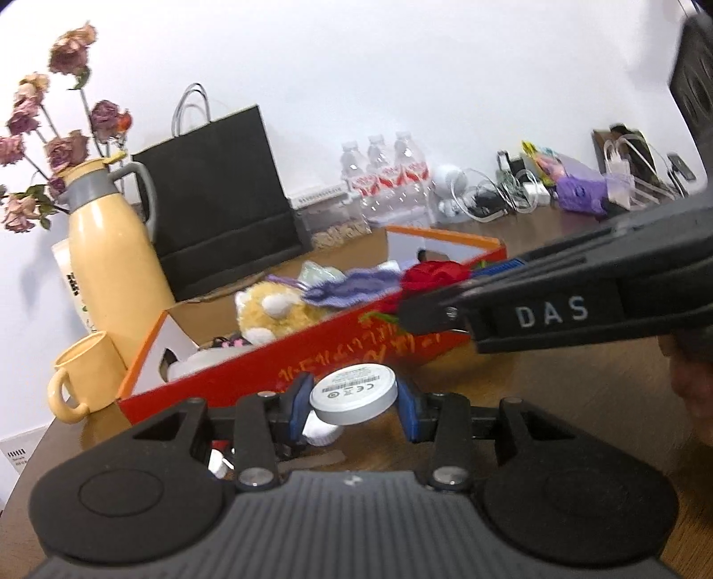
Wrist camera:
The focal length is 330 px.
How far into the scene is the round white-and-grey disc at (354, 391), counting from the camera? 12.6 centimetres
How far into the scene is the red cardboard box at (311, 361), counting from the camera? 21.8 centimetres
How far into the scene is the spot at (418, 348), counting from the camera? 25.0 centimetres
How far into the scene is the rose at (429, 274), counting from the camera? 15.9 centimetres
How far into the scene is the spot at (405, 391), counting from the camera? 11.9 centimetres
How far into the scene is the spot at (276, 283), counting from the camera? 26.6 centimetres
